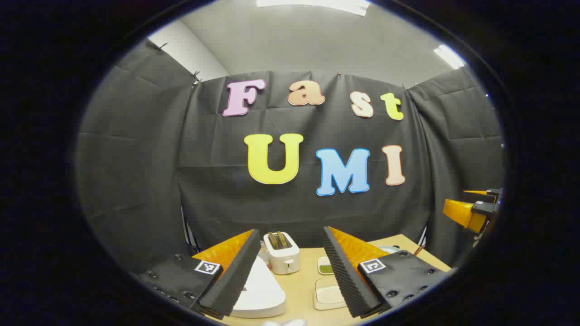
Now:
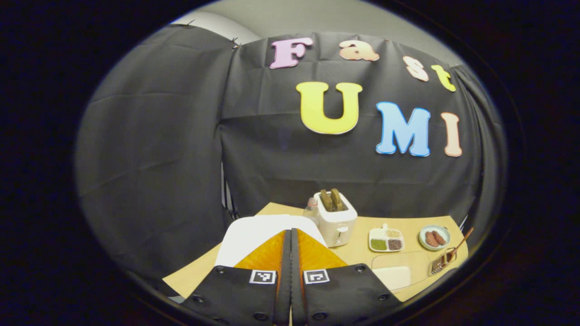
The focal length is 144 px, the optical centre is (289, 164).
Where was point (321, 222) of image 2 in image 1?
[271, 257]
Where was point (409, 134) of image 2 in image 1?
[347, 175]
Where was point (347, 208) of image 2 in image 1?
[291, 245]
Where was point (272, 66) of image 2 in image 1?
[224, 113]
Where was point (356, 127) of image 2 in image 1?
[298, 175]
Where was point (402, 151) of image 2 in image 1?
[341, 191]
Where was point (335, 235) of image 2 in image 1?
[284, 265]
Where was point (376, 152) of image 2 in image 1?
[317, 195]
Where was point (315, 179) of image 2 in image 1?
[264, 222]
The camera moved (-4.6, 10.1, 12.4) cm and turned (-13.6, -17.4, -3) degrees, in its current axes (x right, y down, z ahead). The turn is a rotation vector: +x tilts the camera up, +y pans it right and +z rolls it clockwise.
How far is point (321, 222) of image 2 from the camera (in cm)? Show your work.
Same point in image 1: (271, 257)
Lens distortion: too large to triangulate
Estimated depth ≈ 49.0 cm
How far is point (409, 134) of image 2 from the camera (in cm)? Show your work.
Same point in image 1: (347, 175)
Lens distortion: too large to triangulate
Estimated depth ≈ 58.2 cm
